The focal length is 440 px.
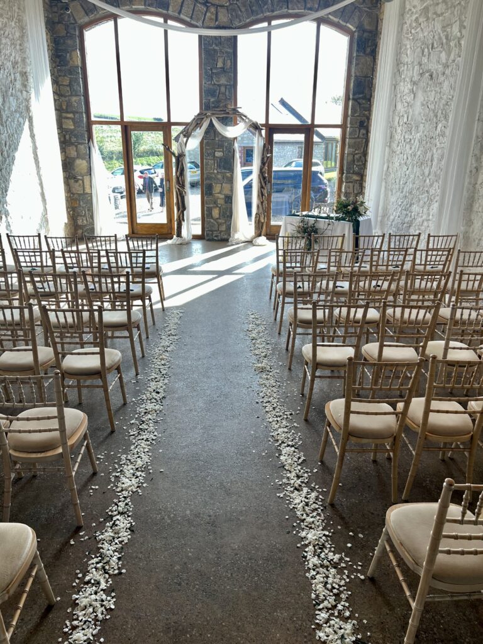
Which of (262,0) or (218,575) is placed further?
(262,0)

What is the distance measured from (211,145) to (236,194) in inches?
43.7

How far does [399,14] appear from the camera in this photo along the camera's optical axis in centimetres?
755

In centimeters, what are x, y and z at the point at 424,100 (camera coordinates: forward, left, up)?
(693, -290, 350)

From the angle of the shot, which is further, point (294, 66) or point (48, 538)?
point (294, 66)

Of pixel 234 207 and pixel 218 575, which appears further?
pixel 234 207

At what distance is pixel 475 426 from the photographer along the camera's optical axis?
224 cm

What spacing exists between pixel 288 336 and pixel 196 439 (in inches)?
66.4

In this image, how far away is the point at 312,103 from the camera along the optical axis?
30.2 ft

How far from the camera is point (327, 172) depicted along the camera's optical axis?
31.7 feet

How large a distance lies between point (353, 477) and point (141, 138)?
8.94 metres

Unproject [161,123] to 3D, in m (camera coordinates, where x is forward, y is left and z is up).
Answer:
(9.35, 1.72, 4.25)

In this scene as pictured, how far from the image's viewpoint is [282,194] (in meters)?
9.87

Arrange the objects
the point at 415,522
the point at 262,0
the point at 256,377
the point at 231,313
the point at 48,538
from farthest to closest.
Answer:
the point at 262,0
the point at 231,313
the point at 256,377
the point at 48,538
the point at 415,522

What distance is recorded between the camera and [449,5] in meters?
6.12

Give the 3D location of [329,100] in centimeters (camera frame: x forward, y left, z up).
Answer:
(919, -184, 465)

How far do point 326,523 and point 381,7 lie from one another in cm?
966

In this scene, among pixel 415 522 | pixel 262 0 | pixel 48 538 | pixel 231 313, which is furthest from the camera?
pixel 262 0

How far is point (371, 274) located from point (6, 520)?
10.5 feet

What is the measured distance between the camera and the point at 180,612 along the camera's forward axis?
181 centimetres

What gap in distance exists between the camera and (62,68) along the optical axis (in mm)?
8719

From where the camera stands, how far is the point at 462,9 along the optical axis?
5.81 m

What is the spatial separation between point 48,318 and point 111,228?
7.35 meters
